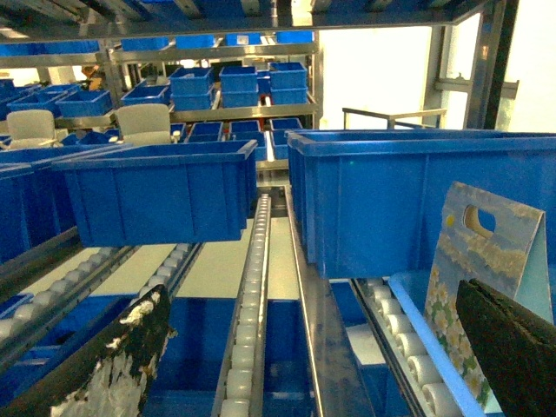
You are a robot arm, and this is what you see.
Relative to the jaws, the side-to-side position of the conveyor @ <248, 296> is 6 centimeters to the left.
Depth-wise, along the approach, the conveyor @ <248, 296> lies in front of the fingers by 27 centimeters.
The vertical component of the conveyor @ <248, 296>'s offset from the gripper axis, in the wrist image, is 26 centimeters down.
